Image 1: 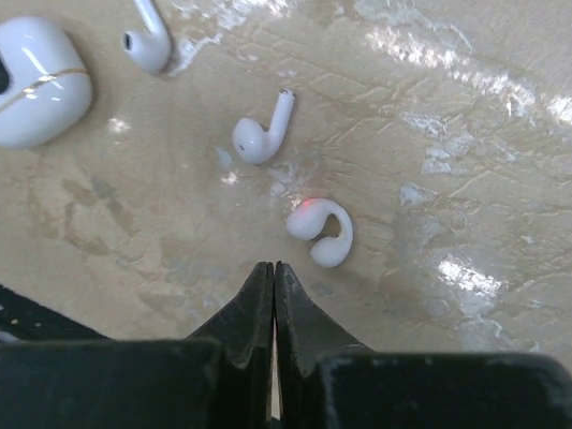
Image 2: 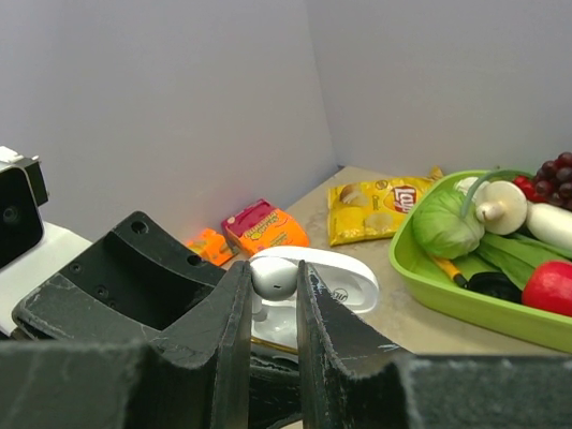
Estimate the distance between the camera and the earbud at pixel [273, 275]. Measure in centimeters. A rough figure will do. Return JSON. {"value_cm": 14}
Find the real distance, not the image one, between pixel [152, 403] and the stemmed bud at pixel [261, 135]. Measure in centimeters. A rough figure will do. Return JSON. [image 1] {"value_cm": 14}
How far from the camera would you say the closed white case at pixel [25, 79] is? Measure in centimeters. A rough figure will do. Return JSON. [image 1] {"value_cm": 16}
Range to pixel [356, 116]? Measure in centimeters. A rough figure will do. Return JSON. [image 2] {"value_cm": 90}
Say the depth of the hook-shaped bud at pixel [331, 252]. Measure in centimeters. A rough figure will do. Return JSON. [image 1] {"value_cm": 17}
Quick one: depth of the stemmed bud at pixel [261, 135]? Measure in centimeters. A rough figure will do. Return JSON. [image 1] {"value_cm": 16}
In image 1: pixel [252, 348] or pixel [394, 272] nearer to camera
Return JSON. {"value": "pixel [252, 348]"}
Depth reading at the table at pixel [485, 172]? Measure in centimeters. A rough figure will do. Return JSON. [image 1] {"value_cm": 16}
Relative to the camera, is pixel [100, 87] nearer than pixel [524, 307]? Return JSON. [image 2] {"value": false}
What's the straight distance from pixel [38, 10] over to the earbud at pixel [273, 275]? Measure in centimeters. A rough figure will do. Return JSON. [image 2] {"value_cm": 62}
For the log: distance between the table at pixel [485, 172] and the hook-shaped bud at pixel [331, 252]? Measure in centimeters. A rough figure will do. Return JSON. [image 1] {"value_cm": 7}
